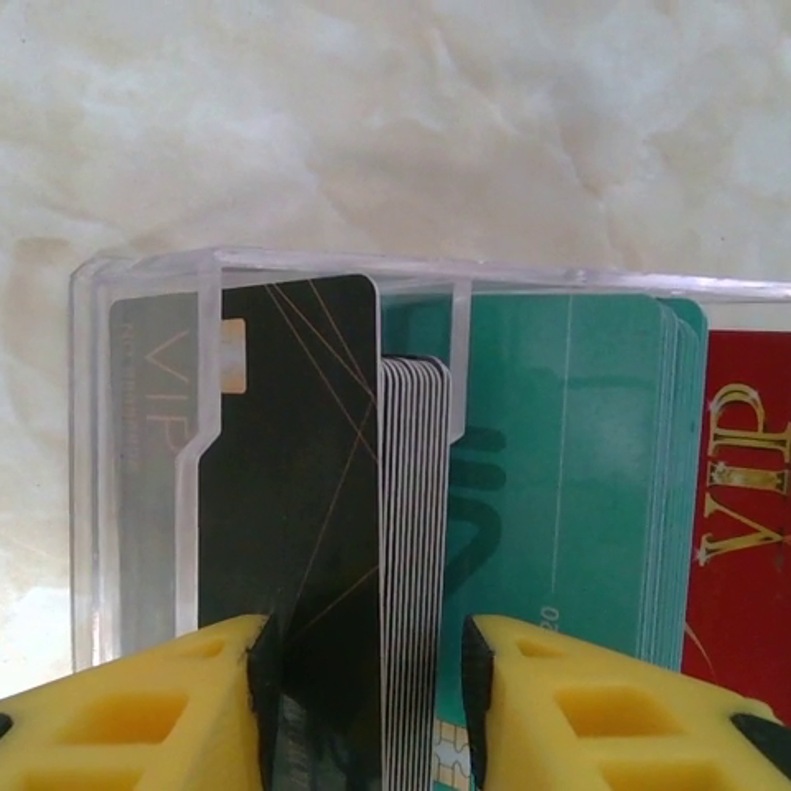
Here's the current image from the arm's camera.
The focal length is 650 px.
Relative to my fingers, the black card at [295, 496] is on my left.
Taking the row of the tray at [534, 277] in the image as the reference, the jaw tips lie below it.
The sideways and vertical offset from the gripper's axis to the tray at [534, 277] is 0.04m to the right and 0.03m up.
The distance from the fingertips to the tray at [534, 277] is 0.09m.
